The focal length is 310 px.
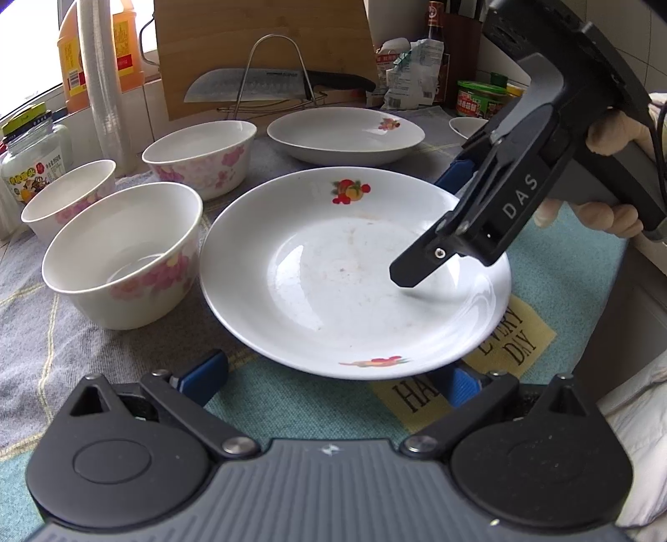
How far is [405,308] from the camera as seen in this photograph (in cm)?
17.4

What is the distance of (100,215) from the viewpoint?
6.75 inches

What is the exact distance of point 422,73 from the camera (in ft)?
1.546

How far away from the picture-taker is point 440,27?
0.431 m

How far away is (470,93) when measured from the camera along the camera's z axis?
0.468 m

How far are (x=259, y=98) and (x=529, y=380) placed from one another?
44.2 centimetres

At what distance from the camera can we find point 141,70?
32.9cm

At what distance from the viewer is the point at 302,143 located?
0.350 meters

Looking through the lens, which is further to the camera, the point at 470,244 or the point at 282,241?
the point at 282,241

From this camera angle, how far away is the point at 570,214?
27.4 cm

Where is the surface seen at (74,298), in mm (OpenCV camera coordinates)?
(-124, 9, 113)

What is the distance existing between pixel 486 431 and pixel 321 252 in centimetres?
16.2

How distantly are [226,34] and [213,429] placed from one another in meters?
0.466

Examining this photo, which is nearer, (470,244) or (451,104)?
(470,244)

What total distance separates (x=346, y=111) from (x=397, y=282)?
1.051 ft

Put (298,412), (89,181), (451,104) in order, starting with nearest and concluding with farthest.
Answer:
(298,412)
(89,181)
(451,104)

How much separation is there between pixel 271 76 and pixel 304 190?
260 mm

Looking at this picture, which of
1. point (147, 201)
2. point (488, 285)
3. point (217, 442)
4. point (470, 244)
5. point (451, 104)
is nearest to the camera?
point (217, 442)

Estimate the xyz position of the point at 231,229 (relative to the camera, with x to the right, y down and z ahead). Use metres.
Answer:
(-0.063, -0.032, 0.191)

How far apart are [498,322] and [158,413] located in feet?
0.462

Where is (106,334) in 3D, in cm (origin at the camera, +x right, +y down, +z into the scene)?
(-13.9, 3.4, 15.5)

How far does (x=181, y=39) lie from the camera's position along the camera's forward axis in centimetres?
28.6

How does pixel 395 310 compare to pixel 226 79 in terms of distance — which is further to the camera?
pixel 226 79
